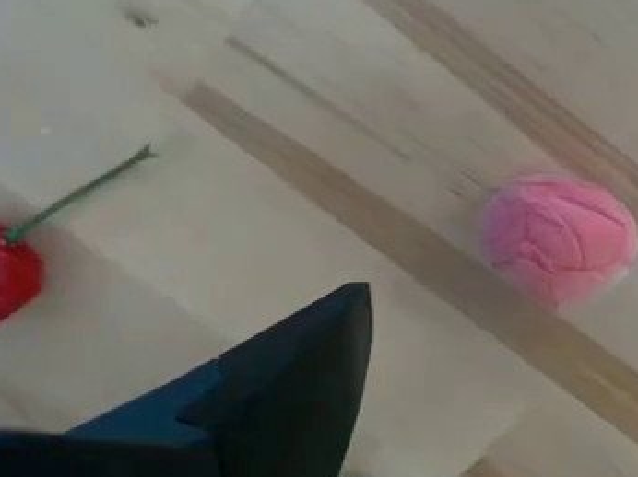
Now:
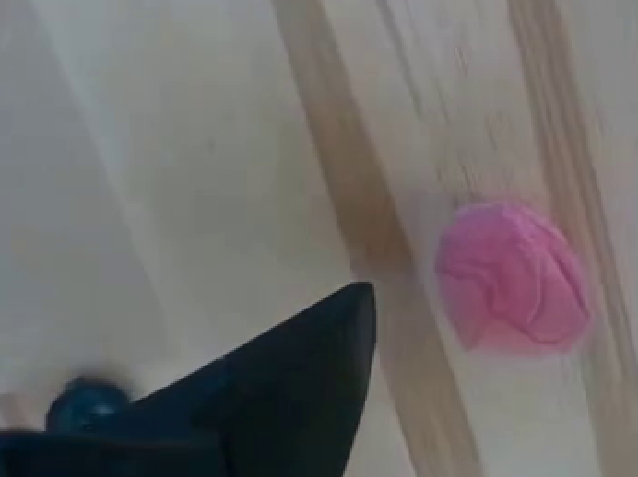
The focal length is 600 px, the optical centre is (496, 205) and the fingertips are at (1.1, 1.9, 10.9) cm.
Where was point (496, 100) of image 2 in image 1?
[458, 111]
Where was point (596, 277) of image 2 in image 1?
[631, 187]
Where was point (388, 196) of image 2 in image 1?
[433, 233]
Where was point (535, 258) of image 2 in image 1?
[550, 210]
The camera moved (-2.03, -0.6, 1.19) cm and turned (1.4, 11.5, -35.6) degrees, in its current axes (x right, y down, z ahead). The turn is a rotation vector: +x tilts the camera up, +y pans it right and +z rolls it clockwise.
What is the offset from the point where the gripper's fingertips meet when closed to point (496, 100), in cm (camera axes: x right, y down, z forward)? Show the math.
Same point in image 1: (458, 111)
Lens distortion: small
With the camera's turn undone = (458, 111) rotated by (-1.4, -11.5, 35.6) degrees = (402, 82)
Parallax in x = 402 − 496 = -94 px
Pixels from centre = 402 − 496 = -94 px
Depth = (focal length × move right − pixels from centre × move ahead) / parallax = (600 × (-2.03) − (-94) × 1.19) / (-94) = (-1218 − (-111.86)) / (-94) = -1106.14 / (-94) = 11.8 cm
Right of the camera = (x − centre x) × depth / focal length = (496 − 496) × 11.8 / 600 = 0.0 cm
Down from the camera = (y − centre y) × depth / focal length = (100 − 205) × 11.8 / 600 = -2.1 cm
Offset = (right, down, depth) − fingertips = (0.0, -2.1, 11.8) − (1.1, 1.9, 10.9) = (-1.1, -4.0, 0.9) cm
Between the fingers? no
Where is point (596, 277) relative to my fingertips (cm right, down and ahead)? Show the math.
Same point in image 1: (631, 187)
Lens distortion: small
With the camera's turn undone = (631, 187) rotated by (-1.4, -11.5, 35.6) degrees = (497, 245)
Parallax in x = 497 − 596 = -99 px
Pixels from centre = 497 − 496 = 1 px
Depth = (focal length × move right − pixels from centre × move ahead) / parallax = (600 × (-2.03) − 1 × 1.19) / (-99) = (-1218 − 1.19) / (-99) = -1219.19 / (-99) = 12.3 cm
Right of the camera = (x − centre x) × depth / focal length = (596 − 496) × 12.3 / 600 = 2.0 cm
Down from the camera = (y − centre y) × depth / focal length = (277 − 205) × 12.3 / 600 = 1.5 cm
Offset = (right, down, depth) − fingertips = (2.0, 1.5, 12.3) − (1.1, 1.9, 10.9) = (0.9, -0.4, 1.4) cm
Between the fingers? maybe
